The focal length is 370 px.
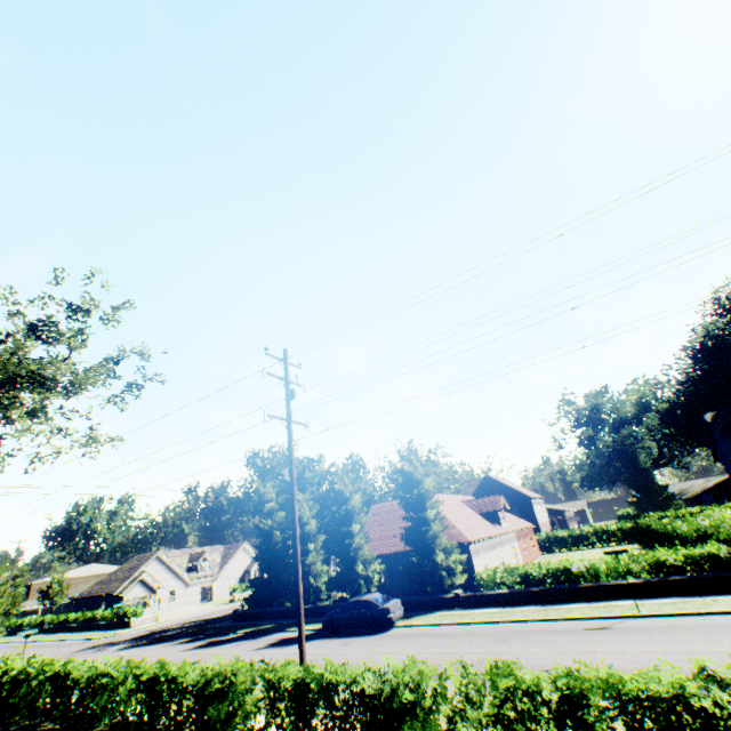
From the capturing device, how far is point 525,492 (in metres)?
54.1

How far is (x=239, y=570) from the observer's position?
60906 millimetres

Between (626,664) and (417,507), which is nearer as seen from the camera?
(626,664)

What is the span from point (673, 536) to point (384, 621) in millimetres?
25510

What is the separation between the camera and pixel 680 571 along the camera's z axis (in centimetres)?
1791

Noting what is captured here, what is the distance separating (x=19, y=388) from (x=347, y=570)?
2350 centimetres

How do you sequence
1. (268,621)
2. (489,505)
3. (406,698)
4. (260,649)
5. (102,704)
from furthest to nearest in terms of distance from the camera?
(489,505), (268,621), (260,649), (102,704), (406,698)

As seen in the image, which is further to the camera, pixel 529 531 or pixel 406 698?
pixel 529 531

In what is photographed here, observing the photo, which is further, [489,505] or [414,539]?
[489,505]

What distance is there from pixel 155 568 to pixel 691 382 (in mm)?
78090

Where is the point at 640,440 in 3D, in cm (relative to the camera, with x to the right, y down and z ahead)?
(5468, 1489, 7275)

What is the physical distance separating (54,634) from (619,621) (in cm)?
5863

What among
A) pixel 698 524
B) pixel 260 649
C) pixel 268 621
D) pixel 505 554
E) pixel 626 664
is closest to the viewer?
pixel 626 664

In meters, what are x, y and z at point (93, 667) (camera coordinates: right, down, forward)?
(-9.90, 10.98, 13.28)

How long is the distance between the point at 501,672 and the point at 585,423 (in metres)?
80.0

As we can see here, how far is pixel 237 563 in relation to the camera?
6100cm

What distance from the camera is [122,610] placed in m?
40.3

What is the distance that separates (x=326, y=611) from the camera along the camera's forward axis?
26.6 metres

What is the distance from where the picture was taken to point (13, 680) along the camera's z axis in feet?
50.8

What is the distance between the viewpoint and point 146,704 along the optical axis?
11.4 metres

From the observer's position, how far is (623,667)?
1080cm

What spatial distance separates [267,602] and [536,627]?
21.9 m

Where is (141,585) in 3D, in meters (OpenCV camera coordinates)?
(-29.11, 28.52, 47.41)
